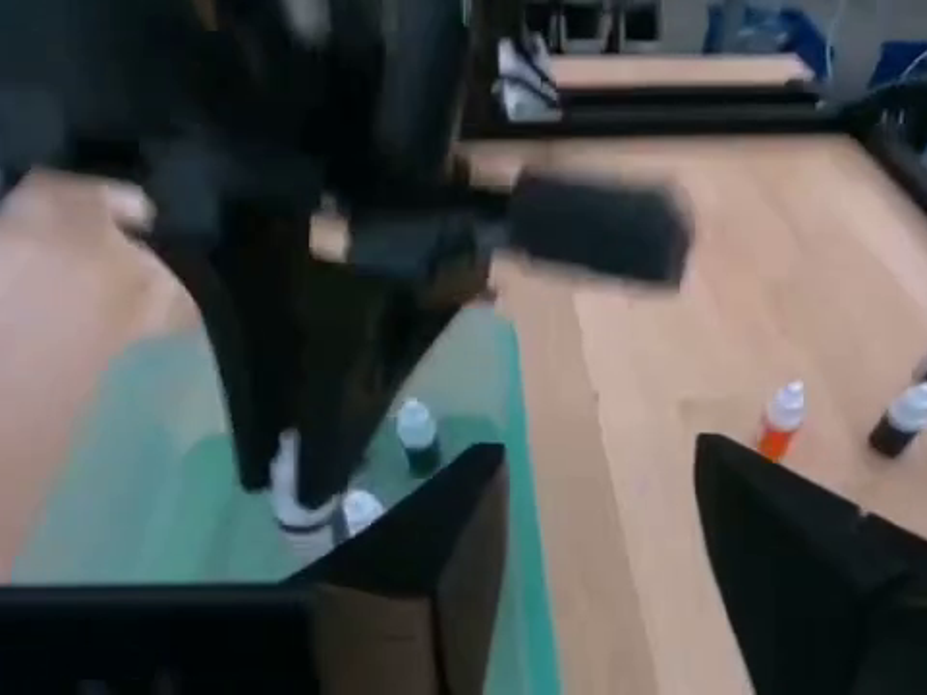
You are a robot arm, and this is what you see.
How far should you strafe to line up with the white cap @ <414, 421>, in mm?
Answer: left: 73 millimeters
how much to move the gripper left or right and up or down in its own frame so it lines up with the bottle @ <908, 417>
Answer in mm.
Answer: right: 177 millimeters, down: 90 millimeters
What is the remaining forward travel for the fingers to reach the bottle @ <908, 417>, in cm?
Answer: 19.2 centimeters
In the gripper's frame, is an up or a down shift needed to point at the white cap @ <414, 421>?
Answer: down
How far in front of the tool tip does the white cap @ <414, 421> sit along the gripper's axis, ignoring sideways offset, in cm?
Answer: 16.9 centimeters
